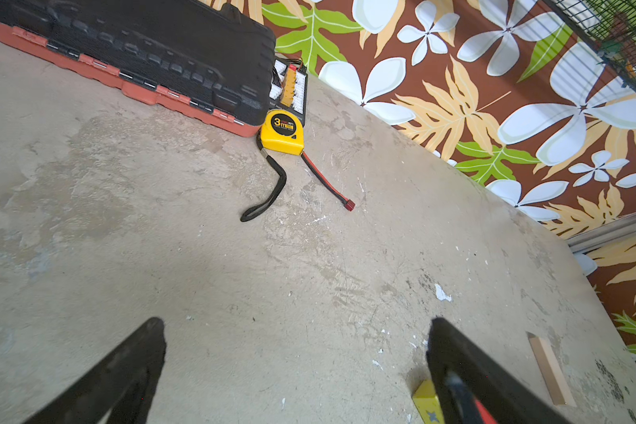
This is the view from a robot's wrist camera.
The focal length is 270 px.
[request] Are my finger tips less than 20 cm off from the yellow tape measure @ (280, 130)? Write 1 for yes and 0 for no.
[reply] 0
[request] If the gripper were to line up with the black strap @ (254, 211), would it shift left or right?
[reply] left
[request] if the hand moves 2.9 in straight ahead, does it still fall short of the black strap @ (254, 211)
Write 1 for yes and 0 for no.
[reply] 1
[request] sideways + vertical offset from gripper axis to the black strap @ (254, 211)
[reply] 4.1 cm to the left / 6.5 cm down
